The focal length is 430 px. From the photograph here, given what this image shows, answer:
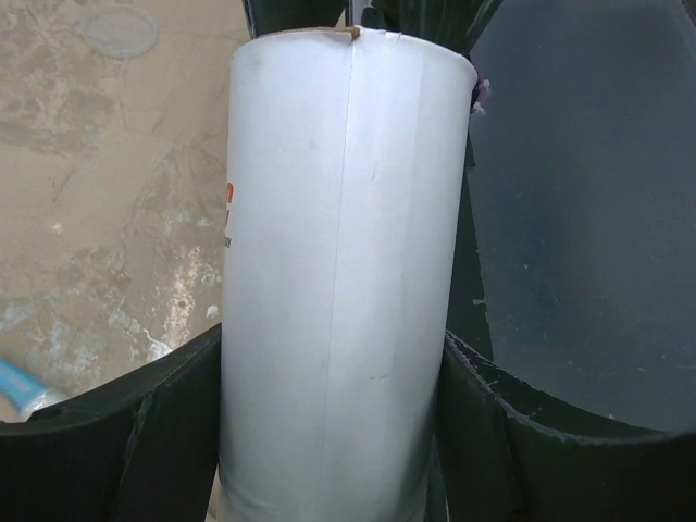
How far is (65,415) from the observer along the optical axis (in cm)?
7.1

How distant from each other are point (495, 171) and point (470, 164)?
0.089ft

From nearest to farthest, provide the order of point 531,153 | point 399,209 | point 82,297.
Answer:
point 399,209, point 82,297, point 531,153

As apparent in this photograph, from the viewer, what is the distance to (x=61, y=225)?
1.051ft

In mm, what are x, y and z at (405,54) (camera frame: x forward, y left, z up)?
(86, -10, 43)

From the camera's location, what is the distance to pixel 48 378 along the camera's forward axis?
0.906ft

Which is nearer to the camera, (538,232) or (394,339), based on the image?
(394,339)

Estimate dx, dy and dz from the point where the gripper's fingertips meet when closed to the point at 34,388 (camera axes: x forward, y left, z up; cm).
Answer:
(10.6, 18.7, -5.1)

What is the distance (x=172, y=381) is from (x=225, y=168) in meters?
0.313

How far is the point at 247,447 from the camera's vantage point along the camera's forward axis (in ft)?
0.323

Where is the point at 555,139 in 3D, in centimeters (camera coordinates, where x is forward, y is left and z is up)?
(47.3, -22.5, 14.0)

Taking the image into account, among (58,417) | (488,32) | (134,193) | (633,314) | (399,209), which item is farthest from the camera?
(488,32)

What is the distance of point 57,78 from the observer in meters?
0.373

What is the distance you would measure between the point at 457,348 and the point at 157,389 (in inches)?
2.98

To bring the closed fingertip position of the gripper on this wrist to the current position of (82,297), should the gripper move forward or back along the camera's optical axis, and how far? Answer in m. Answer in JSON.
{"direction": "forward", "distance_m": 0.154}

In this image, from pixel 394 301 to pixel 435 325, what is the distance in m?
0.017

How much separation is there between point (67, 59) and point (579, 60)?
23.06 inches

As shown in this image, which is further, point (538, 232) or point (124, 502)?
point (538, 232)

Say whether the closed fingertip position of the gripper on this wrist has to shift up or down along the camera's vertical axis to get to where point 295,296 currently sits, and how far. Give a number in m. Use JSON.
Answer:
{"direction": "up", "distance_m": 0.018}

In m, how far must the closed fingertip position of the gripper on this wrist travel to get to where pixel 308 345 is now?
0.058

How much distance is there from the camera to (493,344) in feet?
1.150

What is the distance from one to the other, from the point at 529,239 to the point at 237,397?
36.6 centimetres

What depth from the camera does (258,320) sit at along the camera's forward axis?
0.094 meters

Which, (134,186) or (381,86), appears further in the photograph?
(134,186)

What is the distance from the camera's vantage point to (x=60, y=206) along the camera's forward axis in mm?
327

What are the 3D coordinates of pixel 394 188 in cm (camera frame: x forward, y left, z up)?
(8.9, -0.8, 1.6)

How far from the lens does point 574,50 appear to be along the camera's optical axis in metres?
0.555
